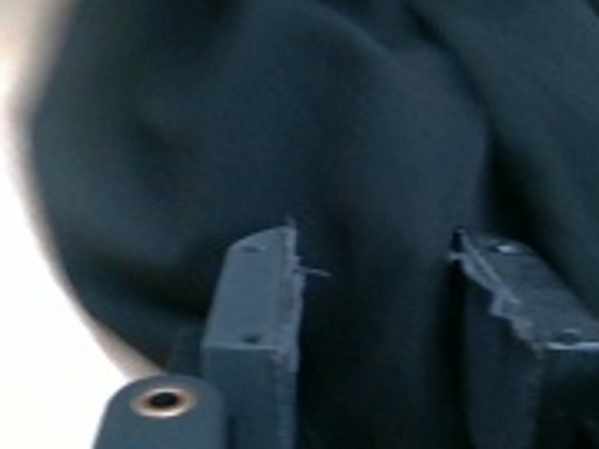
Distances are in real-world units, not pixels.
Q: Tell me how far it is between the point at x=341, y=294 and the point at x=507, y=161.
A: Roughly 5.7 cm.
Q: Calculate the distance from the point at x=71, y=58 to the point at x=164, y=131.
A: approx 3.0 cm
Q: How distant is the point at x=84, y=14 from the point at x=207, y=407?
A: Around 13.0 cm, point to point.
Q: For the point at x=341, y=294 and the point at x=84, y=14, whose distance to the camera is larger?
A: The point at x=84, y=14 is deeper.
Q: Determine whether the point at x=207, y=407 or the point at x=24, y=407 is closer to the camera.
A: The point at x=207, y=407 is closer.
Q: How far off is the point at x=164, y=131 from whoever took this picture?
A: I'd estimate 15.7 cm.
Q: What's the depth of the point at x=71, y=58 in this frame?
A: The depth is 16.6 cm.
